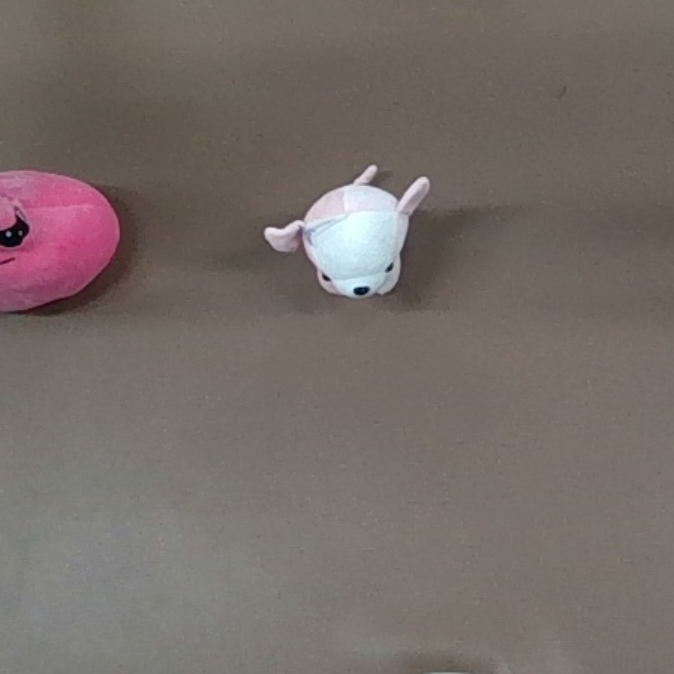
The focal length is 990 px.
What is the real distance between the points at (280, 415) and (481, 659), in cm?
32.1
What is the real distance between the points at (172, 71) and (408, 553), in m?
0.637
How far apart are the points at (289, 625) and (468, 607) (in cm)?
18.0
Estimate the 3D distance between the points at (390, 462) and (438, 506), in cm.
6.9
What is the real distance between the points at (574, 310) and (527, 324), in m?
0.054
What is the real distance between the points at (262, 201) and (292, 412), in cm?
25.1
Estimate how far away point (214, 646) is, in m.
0.987
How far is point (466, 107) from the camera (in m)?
1.192
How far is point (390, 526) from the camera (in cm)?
101.9
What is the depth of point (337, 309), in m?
1.106
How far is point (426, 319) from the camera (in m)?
1.099
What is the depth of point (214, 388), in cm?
107.9
